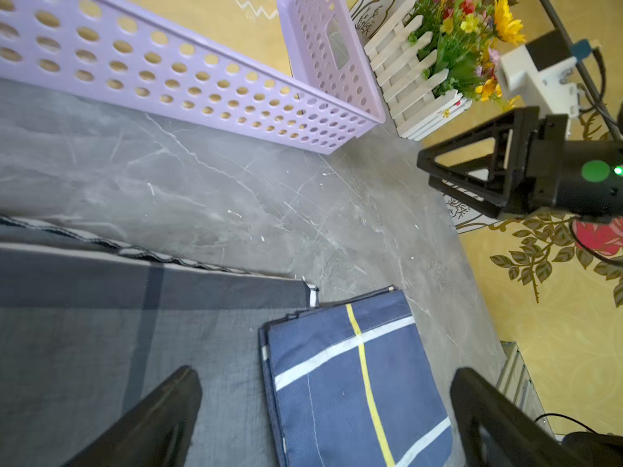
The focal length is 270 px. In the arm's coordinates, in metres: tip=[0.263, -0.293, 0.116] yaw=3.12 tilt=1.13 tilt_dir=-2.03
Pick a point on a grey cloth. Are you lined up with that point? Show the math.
Grey cloth: pixel (61, 330)
Going straight down, the gripper lands at: (207, 383)
Gap right in the image ≈ -0.075 m
Gap up in the image ≈ 0.020 m
Image right, in the arm's axes = (cos(yaw), sin(yaw)) = (cos(3.12), sin(3.12)) = (-1.000, 0.022)
Image up, in the arm's axes = (-sin(yaw), cos(yaw)) = (-0.022, -1.000)
Move = gap right · image right + gap up · image up = -0.075 · (-1.000, 0.022) + 0.020 · (-0.022, -1.000) = (0.075, -0.022) m
Goal = tip + move = (0.263, -0.293) + (0.075, -0.022) = (0.338, -0.315) m
Distance to move = √(0.075² + (-0.022)²) = 0.078 m
Lined up (within 0.02 m)? 0.078 ≥ 0.02, so no
